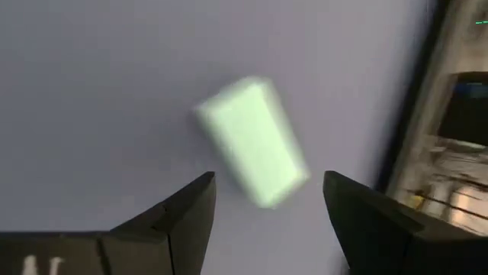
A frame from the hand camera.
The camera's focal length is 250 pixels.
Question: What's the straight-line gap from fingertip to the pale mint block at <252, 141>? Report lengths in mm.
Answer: 20

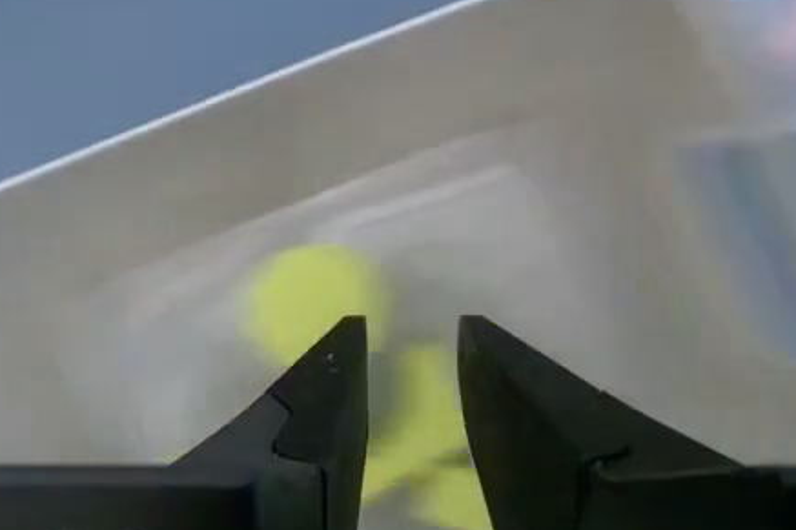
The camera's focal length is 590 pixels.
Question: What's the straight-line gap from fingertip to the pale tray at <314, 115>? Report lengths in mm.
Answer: 115

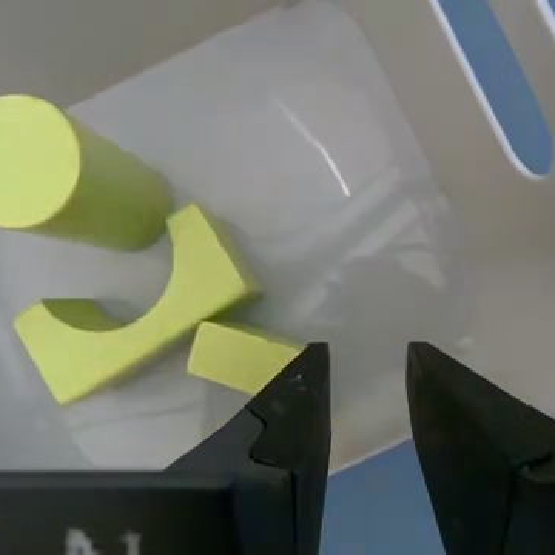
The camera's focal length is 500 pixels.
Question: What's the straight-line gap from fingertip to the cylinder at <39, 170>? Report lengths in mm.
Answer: 88

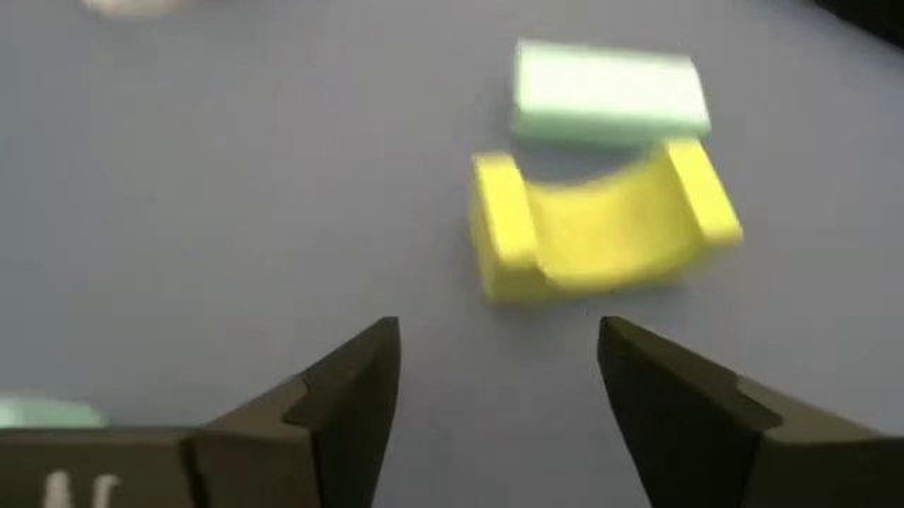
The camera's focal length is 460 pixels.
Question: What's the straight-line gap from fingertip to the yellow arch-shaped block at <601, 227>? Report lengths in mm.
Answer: 40

